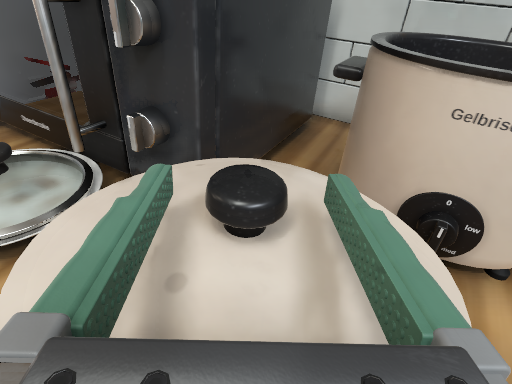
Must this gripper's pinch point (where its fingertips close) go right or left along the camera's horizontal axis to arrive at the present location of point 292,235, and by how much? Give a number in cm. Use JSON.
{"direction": "right", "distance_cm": 2.3}

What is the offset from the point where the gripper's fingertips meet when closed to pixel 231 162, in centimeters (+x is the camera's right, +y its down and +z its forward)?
(-1.8, -2.1, 10.3)

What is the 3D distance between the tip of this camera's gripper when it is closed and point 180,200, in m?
0.049

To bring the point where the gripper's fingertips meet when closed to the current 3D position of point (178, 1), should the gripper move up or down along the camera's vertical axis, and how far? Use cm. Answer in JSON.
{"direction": "up", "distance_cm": 14.9}

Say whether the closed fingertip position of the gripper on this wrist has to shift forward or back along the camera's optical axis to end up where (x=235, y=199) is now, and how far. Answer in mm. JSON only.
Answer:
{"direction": "back", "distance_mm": 23}

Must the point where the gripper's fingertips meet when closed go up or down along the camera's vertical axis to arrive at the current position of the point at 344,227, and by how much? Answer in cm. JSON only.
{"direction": "down", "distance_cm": 2.0}

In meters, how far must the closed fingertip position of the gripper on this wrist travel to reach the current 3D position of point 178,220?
0.045

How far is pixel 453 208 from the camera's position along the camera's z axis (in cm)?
28.1

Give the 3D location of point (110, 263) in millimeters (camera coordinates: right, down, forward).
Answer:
(-43, 21, 93)

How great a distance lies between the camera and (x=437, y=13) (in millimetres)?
499

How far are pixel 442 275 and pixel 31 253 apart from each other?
233 millimetres

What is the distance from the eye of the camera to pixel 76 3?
309 millimetres

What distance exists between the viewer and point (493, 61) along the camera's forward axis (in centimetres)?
39.6

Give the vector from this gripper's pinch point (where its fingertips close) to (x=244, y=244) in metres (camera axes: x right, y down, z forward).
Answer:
(-0.003, 0.031, -0.008)

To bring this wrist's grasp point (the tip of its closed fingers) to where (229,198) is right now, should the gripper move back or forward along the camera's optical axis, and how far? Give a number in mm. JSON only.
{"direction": "back", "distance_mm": 23}

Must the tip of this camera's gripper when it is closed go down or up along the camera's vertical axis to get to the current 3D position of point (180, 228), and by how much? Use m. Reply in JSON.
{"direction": "down", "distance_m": 0.024}

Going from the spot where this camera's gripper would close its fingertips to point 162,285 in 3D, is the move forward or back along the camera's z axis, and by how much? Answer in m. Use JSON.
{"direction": "back", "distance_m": 0.027}

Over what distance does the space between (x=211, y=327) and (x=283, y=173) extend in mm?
143

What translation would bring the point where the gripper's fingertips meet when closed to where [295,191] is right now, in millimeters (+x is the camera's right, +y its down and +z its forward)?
(29, 4, 43)

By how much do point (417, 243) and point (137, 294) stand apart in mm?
170
